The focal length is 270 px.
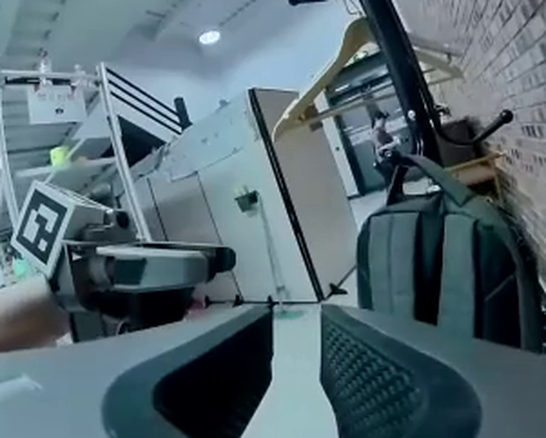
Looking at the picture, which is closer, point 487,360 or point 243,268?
point 487,360

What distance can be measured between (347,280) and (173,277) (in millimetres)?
2449

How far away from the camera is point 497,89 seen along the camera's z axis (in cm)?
98.1

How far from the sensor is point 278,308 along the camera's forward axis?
2.465 m

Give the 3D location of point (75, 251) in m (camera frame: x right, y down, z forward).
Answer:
(-0.167, 0.032, 0.211)

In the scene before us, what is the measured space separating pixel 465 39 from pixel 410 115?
1475mm

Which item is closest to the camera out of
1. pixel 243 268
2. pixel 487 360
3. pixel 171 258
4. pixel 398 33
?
pixel 487 360

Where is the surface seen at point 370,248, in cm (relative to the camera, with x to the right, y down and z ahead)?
(14.2, 4.5, 38.9)

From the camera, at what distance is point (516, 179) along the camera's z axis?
117.3 centimetres

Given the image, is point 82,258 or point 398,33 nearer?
point 82,258

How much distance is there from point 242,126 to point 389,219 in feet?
6.404

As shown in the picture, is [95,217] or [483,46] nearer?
[95,217]

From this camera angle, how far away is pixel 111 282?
0.208m

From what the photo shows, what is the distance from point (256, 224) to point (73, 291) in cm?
213.5

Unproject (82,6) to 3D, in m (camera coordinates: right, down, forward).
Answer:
(-1.473, -1.497, 1.466)

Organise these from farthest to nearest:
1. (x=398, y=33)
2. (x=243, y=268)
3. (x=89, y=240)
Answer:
(x=243, y=268), (x=398, y=33), (x=89, y=240)

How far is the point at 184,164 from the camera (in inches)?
106.71

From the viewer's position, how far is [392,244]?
0.361 metres

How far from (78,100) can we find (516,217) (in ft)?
8.801

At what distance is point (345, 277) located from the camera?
252.5 cm

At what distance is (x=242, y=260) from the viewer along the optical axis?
259.5 cm

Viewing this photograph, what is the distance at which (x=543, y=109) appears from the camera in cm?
59.0

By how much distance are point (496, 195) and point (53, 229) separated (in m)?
2.214
